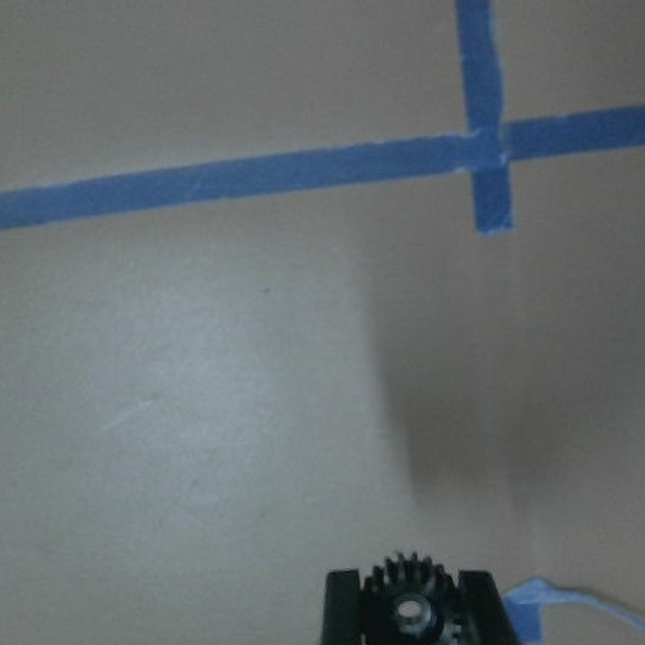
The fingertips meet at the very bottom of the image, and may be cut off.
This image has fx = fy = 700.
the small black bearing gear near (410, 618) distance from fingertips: 1.6 cm
